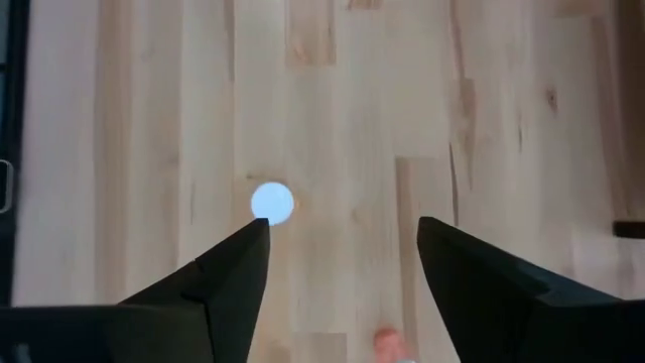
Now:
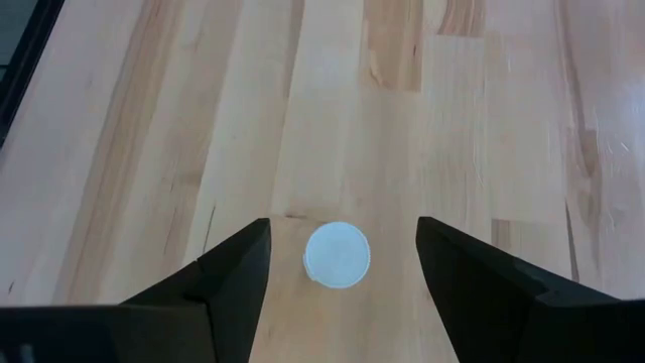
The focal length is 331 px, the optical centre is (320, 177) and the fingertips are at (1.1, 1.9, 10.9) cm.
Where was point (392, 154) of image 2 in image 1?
[319, 118]
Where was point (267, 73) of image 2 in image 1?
[214, 64]
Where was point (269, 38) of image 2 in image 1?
[210, 34]
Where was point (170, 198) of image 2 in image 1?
[159, 179]
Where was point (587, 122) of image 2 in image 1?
[466, 72]
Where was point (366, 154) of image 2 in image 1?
[299, 121]
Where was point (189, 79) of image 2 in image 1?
[153, 82]
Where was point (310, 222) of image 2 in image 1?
[265, 179]
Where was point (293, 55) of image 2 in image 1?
[232, 47]
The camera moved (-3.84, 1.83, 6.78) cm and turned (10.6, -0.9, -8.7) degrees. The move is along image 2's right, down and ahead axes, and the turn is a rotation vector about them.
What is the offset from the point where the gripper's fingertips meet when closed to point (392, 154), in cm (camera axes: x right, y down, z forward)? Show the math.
In image 1: (319, 118)
Lens distortion: small
With the camera's turn undone = (319, 118) rotated by (-10.6, 0.9, 8.7) degrees = (328, 181)
Shift in x = 328 − 392 = -64 px
Pixels from centre = 328 − 320 = 8 px
Depth = (focal length × move right − pixels from centre × move ahead) / shift = (331 × (-3.84) − 8 × 6.78) / (-64) = (-1271.04 − 54.24) / (-64) = -1325.28 / (-64) = 20.7 cm
Right of the camera = (x − centre x) × depth / focal length = (392 − 320) × 20.7 / 331 = 4.5 cm
Down from the camera = (y − centre y) × depth / focal length = (154 − 177) × 20.7 / 331 = -1.4 cm
From the fingertips = (right, down, depth) − fingertips = (4.5, -1.4, 20.7) − (1.1, 1.9, 10.9) = (3.4, -3.3, 9.8) cm
Between the fingers? no
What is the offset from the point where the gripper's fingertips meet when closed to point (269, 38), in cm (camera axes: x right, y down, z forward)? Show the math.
In image 1: (210, 34)
Lens distortion: small
With the camera's turn undone = (210, 34) rotated by (-10.6, 0.9, 8.7) degrees = (239, 89)
Shift in y = 89 − 38 = 51 px
Pixels from centre = 89 − 177 = -88 px
Depth = (focal length × move down − pixels from centre × move ahead) / shift = (331 × 1.83 − (-88) × 6.78) / 51 = (605.73 − (-596.64)) / 51 = 1202.37 / 51 = 23.6 cm
Right of the camera = (x − centre x) × depth / focal length = (269 − 320) × 23.6 / 331 = -3.6 cm
Down from the camera = (y − centre y) × depth / focal length = (38 − 177) × 23.6 / 331 = -9.9 cm
From the fingertips = (right, down, depth) − fingertips = (-3.6, -9.9, 23.6) − (1.1, 1.9, 10.9) = (-4.7, -11.8, 12.7) cm
Between the fingers? no
